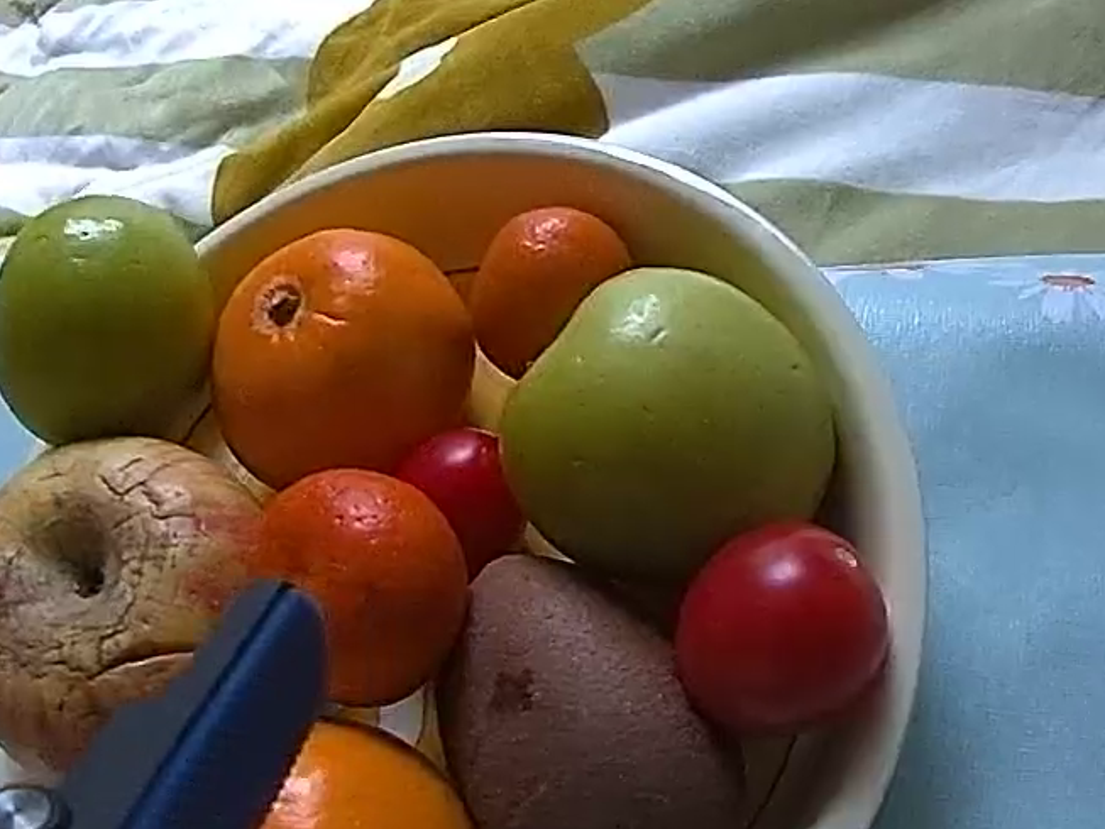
### Would a gripper nudging the glossy red tomato at 777,611 straight to the image's closest side edge push it left or right?
Right

### After mirroring the image left-to-right, is the glossy red tomato at 777,611 on the right or left side?
Left

